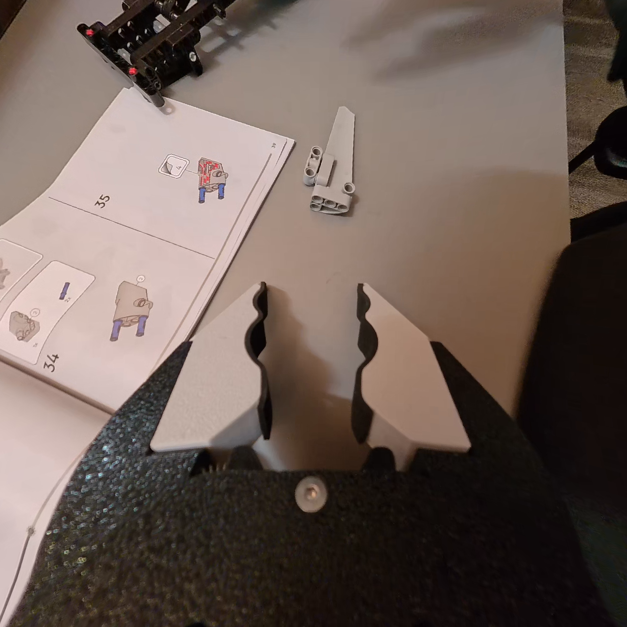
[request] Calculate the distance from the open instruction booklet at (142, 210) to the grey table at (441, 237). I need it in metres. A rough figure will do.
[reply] Straight line: 0.19 metres.
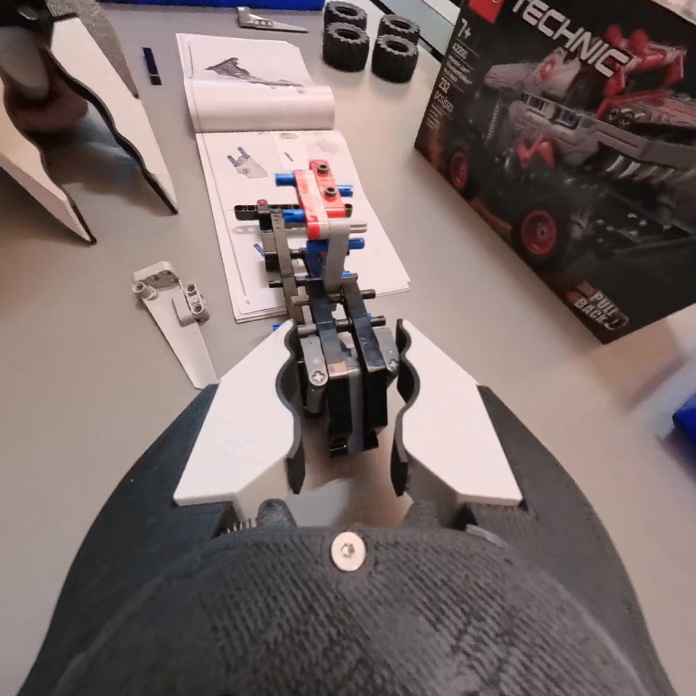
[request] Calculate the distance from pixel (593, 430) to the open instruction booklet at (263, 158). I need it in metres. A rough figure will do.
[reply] Straight line: 0.33 metres.
